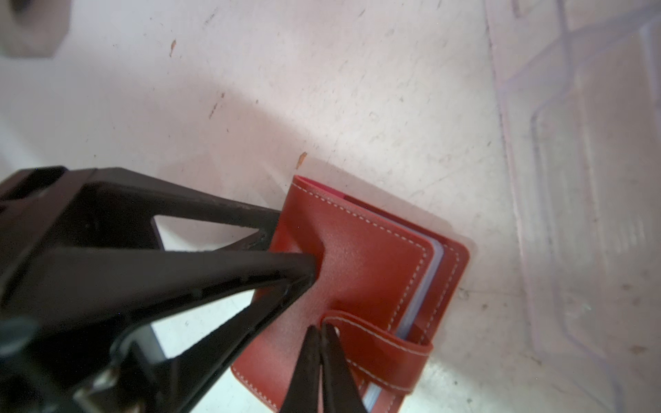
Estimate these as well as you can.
Am I to the right of the red wallet @ column 357, row 267, meaning I should slide left? (yes/no) Answer: No
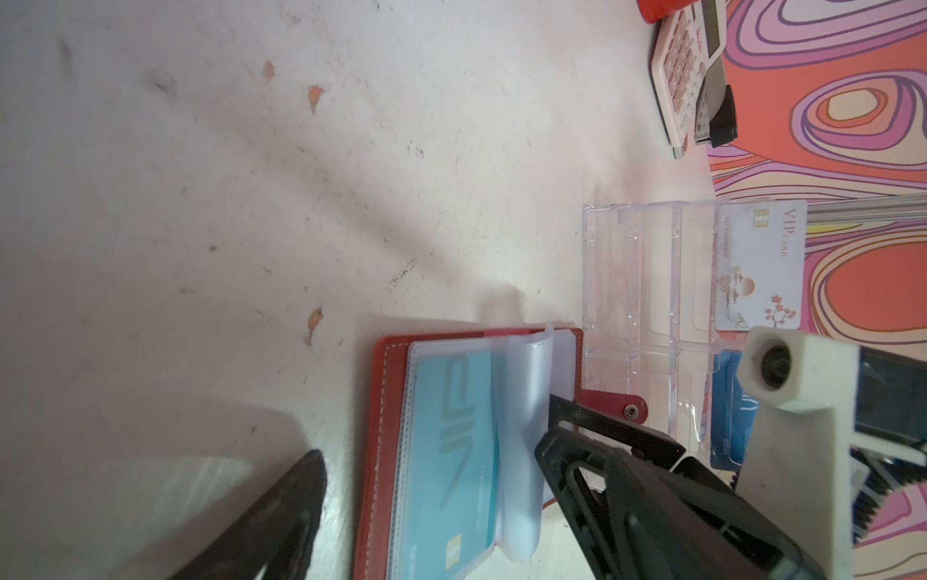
Am I to the right of the white VIP card @ column 757, row 266, meaning I should slide left? (yes/no) Answer: No
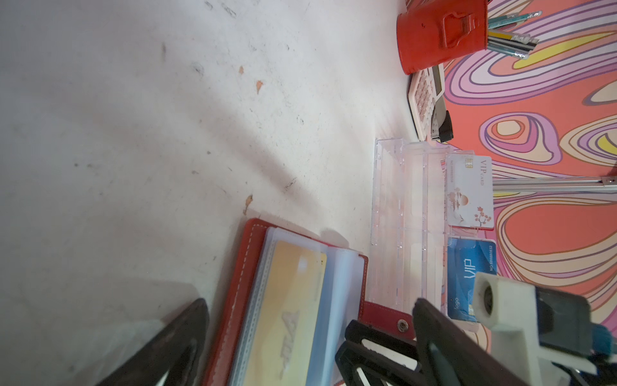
Am I to the right of the blue credit card @ column 467, row 276, meaning I should slide left? (yes/no) Answer: No
